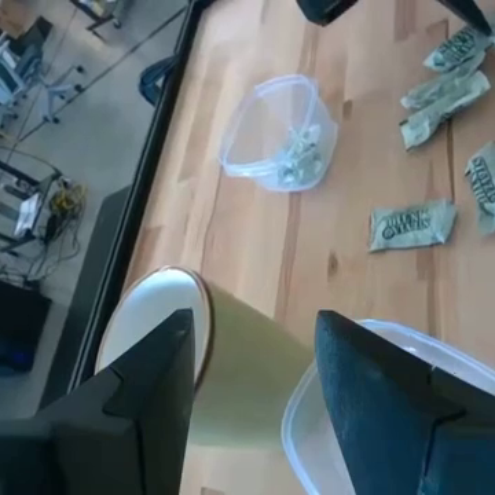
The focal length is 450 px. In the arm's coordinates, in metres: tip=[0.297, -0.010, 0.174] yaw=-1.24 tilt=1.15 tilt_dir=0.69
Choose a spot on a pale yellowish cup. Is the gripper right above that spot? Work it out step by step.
Pale yellowish cup: at (253, 359)
Where the gripper would land: (463, 466)
Offset right in the picture ~ -0.068 m
Offset up in the picture ~ 0.050 m
Picture right, in the arm's axes = (cos(yaw), sin(yaw)) = (cos(-1.24), sin(-1.24)) = (0.325, -0.946)
Picture up, in the arm's axes = (-sin(yaw), cos(yaw)) = (0.946, 0.325)
Move = offset right * picture right + offset up * picture up = -0.068 * (0.325, -0.946) + 0.050 * (0.946, 0.325) = (0.025, 0.081) m
Target = tip + move = (0.297, -0.010) + (0.025, 0.081) = (0.322, 0.071) m
Length of the move = sqrt(0.025**2 + 0.081**2) = 0.085 m
Lined up (within 0.02 m)? 0.085 >= 0.02, so no
